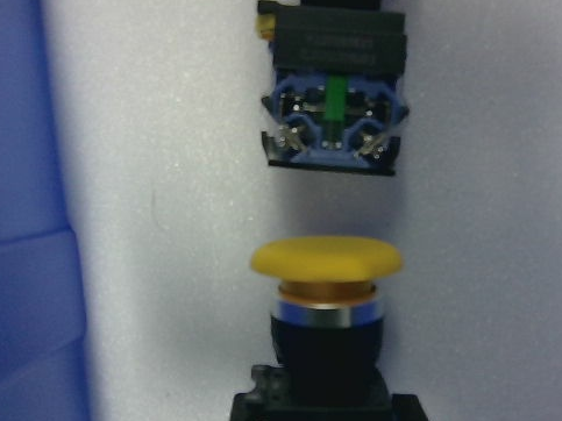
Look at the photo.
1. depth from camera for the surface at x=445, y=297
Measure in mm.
165 millimeters
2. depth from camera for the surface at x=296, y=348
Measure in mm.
131 millimeters
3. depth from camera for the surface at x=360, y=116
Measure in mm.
136 millimeters
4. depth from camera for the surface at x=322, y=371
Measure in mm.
129 millimeters
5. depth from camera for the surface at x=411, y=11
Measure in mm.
160 millimeters
